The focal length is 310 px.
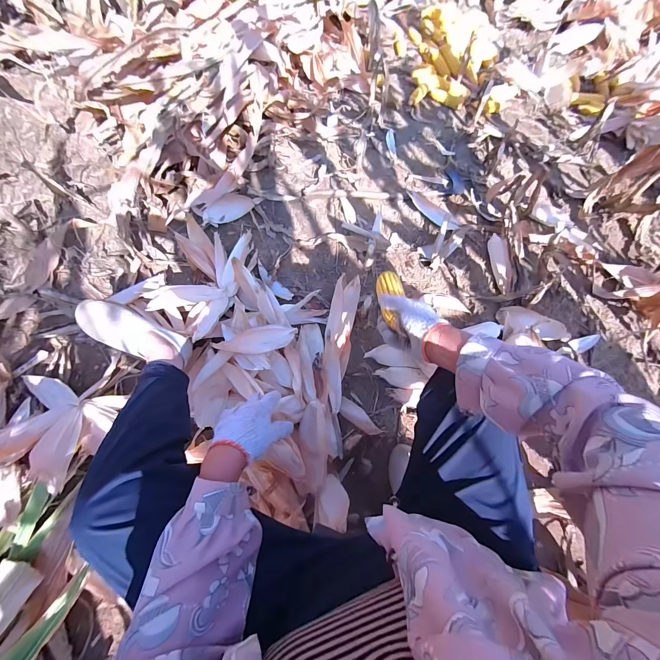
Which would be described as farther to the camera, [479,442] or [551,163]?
[551,163]

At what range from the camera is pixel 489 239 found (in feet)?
3.428

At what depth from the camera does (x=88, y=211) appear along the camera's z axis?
1.034 metres

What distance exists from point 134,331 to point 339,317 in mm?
496

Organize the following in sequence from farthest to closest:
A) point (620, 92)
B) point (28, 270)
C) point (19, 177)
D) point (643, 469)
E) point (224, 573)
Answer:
point (620, 92), point (19, 177), point (28, 270), point (224, 573), point (643, 469)

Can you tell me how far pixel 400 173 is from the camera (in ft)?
3.922

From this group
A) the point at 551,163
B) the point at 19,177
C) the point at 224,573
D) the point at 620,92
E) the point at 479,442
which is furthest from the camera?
the point at 620,92

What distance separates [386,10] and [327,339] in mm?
1950

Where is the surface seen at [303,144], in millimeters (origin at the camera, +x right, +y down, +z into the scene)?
(-105, -723, 1180)

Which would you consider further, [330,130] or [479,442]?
[330,130]

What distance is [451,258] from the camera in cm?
102.9

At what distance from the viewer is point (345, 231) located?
1047 millimetres

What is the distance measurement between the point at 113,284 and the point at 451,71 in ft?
5.768

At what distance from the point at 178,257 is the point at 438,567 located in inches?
39.95

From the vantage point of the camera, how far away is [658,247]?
1.107 meters

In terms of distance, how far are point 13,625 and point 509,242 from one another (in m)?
1.464

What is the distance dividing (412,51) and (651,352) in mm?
1714

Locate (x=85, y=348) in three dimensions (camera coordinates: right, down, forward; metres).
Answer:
(-0.671, 0.048, 0.852)

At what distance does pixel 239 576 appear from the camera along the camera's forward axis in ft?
1.251

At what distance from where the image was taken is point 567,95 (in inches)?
55.43

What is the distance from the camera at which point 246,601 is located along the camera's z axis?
14.57 inches

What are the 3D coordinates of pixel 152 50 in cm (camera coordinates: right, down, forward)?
(-53.9, -85.0, 91.4)
